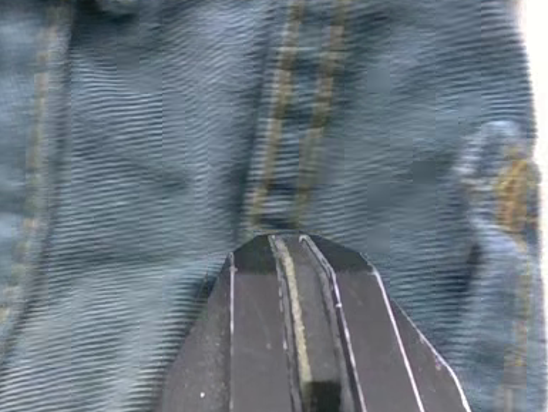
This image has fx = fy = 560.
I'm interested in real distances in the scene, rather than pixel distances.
The Euclidean distance from pixel (410, 382) to pixel (372, 49) measures 5.9 cm.
The photo places pixel (410, 382) at a depth of 5.8 cm.
Measured from the camera, pixel (372, 103) is 9.8 cm away.
Pixel (143, 312) is at a depth of 9.3 cm.
The distance between the lens and pixel (372, 49) is 9.7 cm.
Pixel (94, 344) is at a depth of 9.2 cm.
Pixel (24, 405) lies at roughly 9.0 cm from the camera.
The actual distance between pixel (3, 315) and pixel (143, 312) is close to 2.7 cm.
